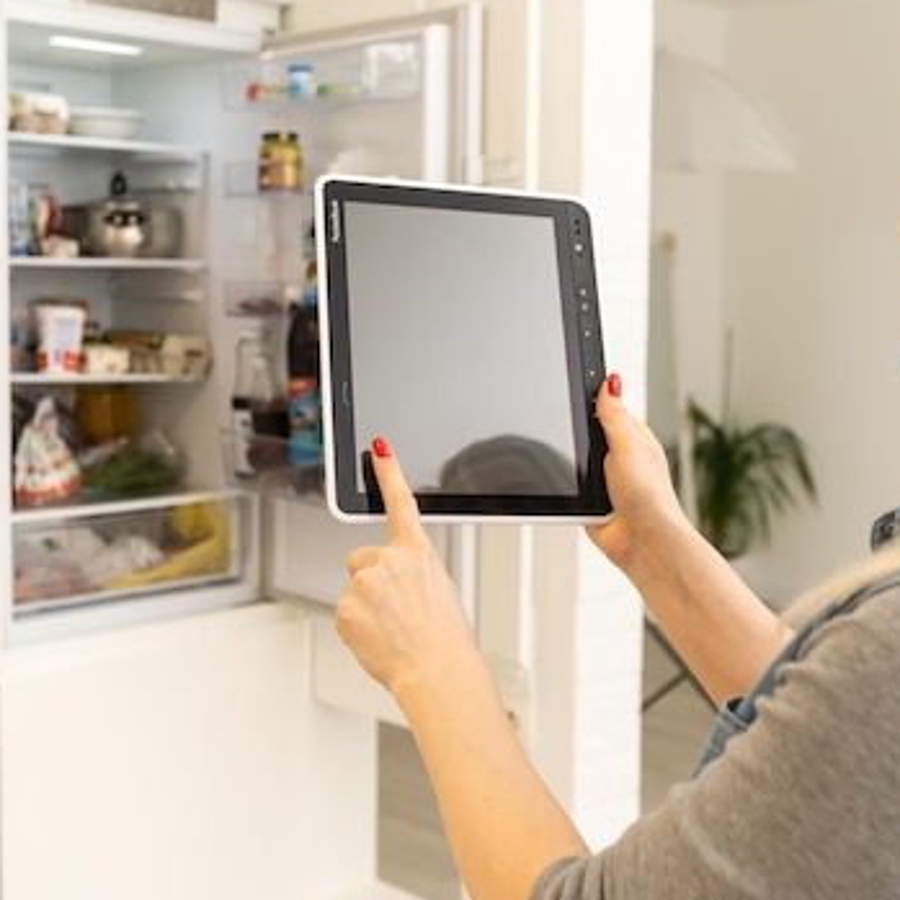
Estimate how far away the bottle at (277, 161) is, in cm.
250.8
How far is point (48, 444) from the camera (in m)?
2.543
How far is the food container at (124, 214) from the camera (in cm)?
269.3
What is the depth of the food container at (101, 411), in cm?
277.0
